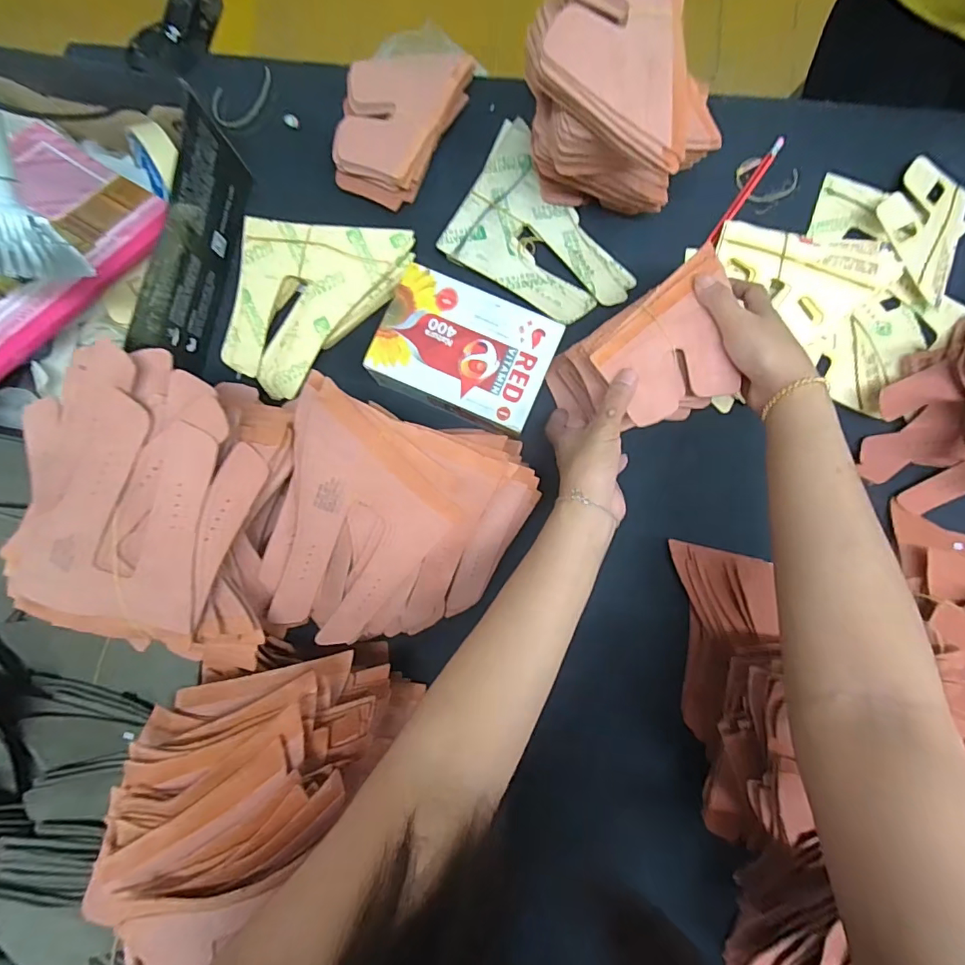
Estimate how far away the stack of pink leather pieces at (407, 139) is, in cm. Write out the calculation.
Edge pixels: (398, 55), (398, 210)
Actual span: about 15.7 cm
Span in the image = 210 - 55 = 155 px
Focal length: about 490 px
Depth = focal length * actual span / span in the image = 490 * 15.7 / 155 = 49.6 cm
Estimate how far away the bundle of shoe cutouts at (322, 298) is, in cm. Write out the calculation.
Edge pixels: (240, 257), (413, 257)
Actual span: about 17.7 cm
Span in the image = 413 - 240 = 173 px
Depth = focal length * actual span / span in the image = 490 * 17.7 / 173 = 50.1 cm
